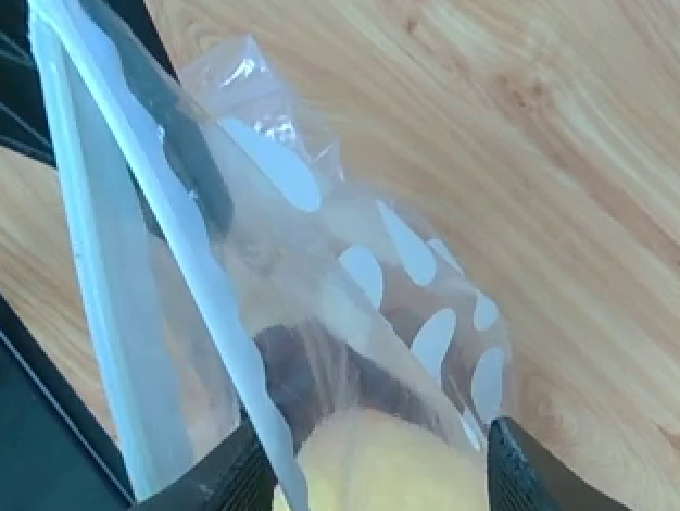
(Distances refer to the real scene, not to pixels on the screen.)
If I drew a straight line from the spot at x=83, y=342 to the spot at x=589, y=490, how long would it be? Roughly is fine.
36 centimeters
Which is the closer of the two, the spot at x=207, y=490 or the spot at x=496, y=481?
The spot at x=207, y=490
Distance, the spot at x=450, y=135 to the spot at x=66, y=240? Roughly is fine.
21 centimeters
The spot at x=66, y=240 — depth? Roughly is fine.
45 centimeters
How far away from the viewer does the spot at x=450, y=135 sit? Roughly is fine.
44 centimeters
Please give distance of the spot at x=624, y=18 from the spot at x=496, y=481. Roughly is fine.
38 centimeters
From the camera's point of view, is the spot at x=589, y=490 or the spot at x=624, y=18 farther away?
The spot at x=624, y=18
